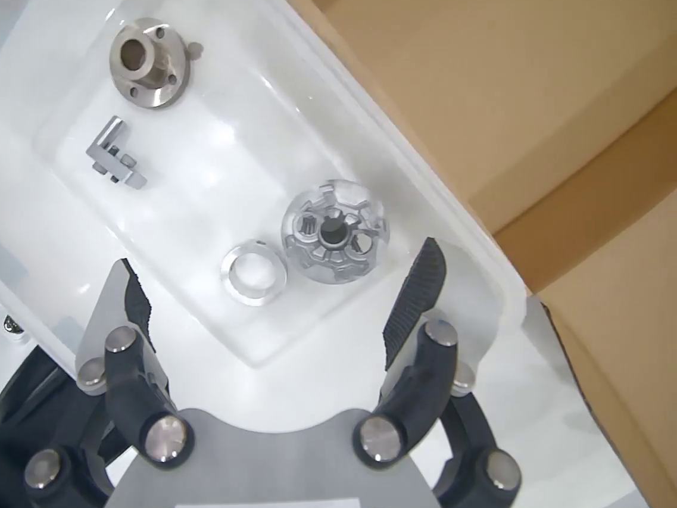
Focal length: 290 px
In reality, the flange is 0.055 m wide.
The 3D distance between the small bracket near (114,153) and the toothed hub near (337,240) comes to 0.181 m.
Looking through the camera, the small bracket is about 0.213 m away.
